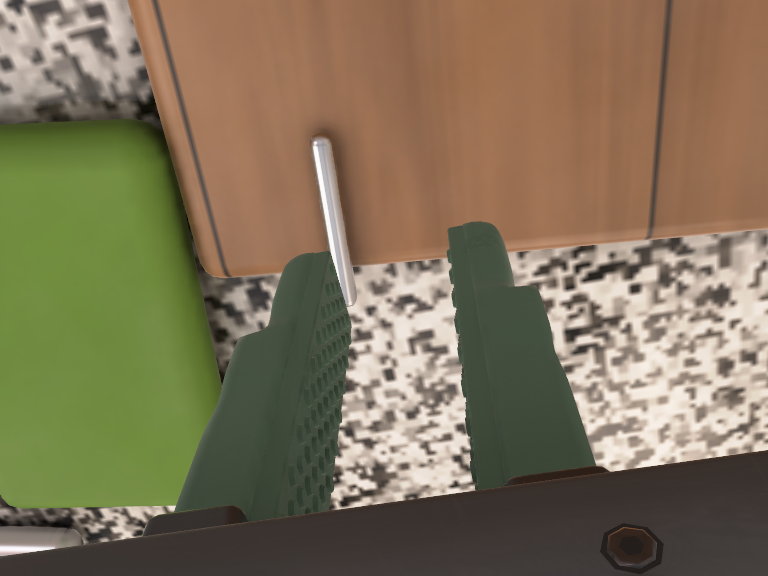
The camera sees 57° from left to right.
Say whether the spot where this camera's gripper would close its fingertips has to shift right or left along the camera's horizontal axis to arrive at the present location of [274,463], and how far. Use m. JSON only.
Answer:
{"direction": "left", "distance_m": 0.018}

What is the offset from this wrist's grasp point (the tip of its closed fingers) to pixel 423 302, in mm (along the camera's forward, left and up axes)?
(108, -12, -8)

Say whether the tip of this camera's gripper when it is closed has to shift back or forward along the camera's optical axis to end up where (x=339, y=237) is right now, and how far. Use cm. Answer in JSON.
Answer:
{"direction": "forward", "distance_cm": 6.9}

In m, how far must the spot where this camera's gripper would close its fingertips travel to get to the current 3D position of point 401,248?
0.078

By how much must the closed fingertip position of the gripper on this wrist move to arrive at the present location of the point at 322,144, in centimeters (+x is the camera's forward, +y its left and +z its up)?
(5.4, 2.1, 4.0)

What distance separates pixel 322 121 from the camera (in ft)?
0.687

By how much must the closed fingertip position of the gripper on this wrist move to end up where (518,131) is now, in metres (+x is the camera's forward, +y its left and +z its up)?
(0.057, -0.037, 0.045)

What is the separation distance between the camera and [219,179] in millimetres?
219

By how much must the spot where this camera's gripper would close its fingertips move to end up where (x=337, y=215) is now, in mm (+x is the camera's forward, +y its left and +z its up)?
(65, 17, 20)

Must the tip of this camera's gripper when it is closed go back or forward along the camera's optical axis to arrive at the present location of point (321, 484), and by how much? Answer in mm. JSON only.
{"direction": "back", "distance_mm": 43}

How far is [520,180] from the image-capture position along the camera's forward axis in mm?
217

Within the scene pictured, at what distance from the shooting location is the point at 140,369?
24.7 cm

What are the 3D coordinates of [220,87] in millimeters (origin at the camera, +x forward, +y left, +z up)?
(205, 48, 59)

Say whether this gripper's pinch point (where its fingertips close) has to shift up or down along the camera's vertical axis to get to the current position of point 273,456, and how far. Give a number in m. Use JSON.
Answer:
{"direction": "down", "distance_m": 0.025}

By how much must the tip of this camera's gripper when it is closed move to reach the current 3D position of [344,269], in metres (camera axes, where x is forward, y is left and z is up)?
(0.075, 0.016, 0.004)

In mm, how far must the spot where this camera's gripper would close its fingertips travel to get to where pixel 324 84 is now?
79

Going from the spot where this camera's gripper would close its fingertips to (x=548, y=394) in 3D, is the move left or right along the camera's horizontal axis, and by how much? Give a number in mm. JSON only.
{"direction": "right", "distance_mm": 19}

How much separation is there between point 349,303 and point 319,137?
57mm
